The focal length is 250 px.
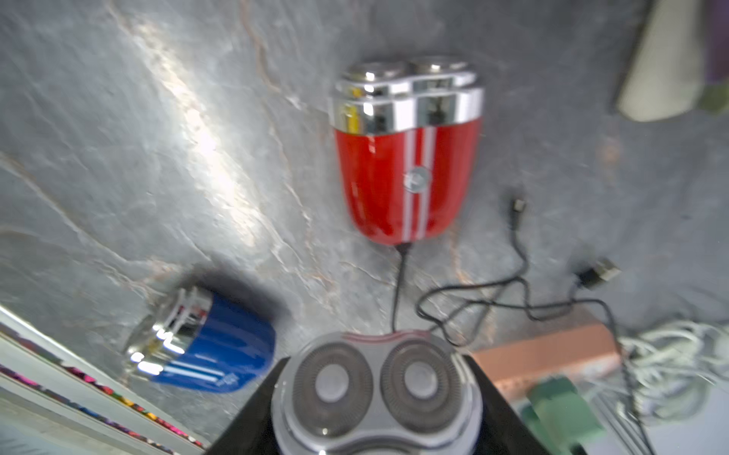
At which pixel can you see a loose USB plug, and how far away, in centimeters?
[595, 271], 20.6 centimeters

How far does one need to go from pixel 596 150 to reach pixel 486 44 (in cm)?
9.7

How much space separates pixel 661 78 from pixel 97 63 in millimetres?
233

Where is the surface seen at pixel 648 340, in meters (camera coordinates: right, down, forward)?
(0.346, 0.134, 0.315)

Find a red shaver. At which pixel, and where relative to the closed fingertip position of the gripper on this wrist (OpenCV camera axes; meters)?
[407,157], offset (0.014, -0.073, -0.004)

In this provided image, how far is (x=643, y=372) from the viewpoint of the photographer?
36.4 cm

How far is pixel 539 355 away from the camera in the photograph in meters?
0.254

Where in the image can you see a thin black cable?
[398, 283]

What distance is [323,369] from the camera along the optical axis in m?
0.064

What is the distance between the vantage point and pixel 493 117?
0.124 m

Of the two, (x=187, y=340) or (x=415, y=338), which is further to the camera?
(x=187, y=340)

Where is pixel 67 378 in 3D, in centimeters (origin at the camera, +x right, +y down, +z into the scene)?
(-20.6, 9.9, 17.5)

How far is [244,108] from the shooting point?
102 millimetres

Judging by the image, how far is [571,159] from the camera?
0.147m

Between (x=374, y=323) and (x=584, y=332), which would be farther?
(x=584, y=332)

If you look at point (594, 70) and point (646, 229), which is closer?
point (594, 70)

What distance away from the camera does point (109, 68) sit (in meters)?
0.088

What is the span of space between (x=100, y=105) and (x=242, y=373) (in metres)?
0.137

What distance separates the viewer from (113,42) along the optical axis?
0.085 m
